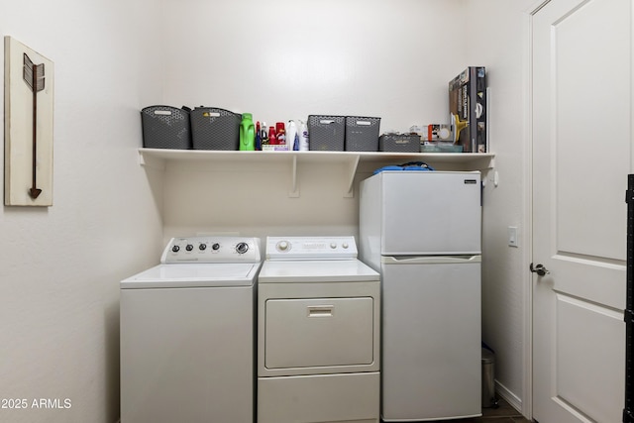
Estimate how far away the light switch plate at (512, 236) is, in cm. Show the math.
Opposite edges: (512, 226), (513, 247)
Physical span ≈ 13.0 cm
Apparent span = √((513 - 512)² + (247 - 226)²) = 21 px
Focal length ≈ 290 px
Depth = focal length · physical span / apparent span = 290 · 13.0 / 21 = 179.5 cm
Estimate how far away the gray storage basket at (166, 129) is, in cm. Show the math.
Opposite edges: (141, 127), (190, 127)
Physical span ≈ 31.5 cm
Apparent span = 190 - 141 = 49 px
Depth = focal length · physical span / apparent span = 290 · 31.5 / 49 = 186.4 cm
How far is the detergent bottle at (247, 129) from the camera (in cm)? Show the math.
Opposite edges: (248, 112), (247, 150)
Physical span ≈ 25.6 cm
Apparent span = √((248 - 247)² + (150 - 112)²) = 38 px
Depth = focal length · physical span / apparent span = 290 · 25.6 / 38 = 195.4 cm
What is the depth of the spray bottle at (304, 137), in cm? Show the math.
Opposite edges: (303, 121), (304, 151)
Physical span ≈ 20.7 cm
Apparent span = √((304 - 303)² + (151 - 121)²) = 30 px
Depth = focal length · physical span / apparent span = 290 · 20.7 / 30 = 200.1 cm
